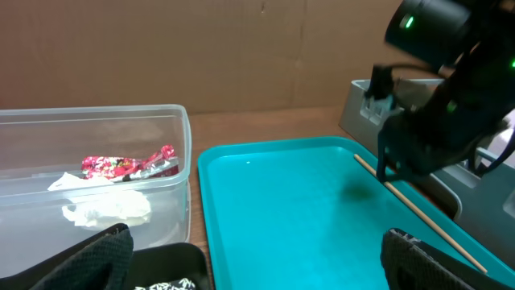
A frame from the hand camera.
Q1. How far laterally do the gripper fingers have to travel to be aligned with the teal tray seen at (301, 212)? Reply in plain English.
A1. Seen from the wrist camera, the teal tray seen at (301, 212) is offset from the fingertips by 5.7 centimetres right.

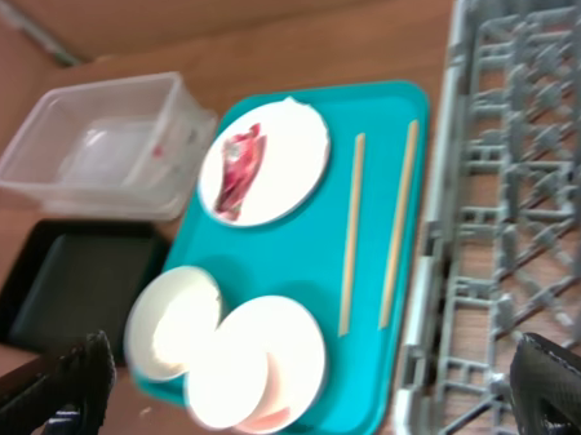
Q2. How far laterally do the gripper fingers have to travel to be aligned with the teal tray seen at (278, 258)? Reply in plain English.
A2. Seen from the wrist camera, the teal tray seen at (278, 258) is offset from the fingertips by 3.9 centimetres left.

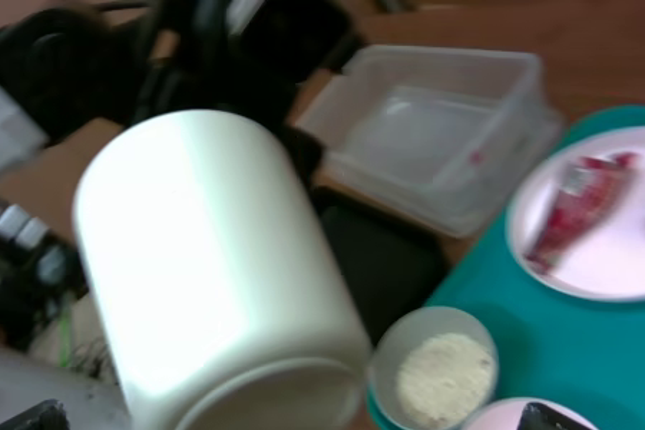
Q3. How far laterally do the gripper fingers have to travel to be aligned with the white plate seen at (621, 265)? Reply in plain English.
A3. Seen from the wrist camera, the white plate seen at (621, 265) is offset from the fingertips by 28.6 centimetres right.

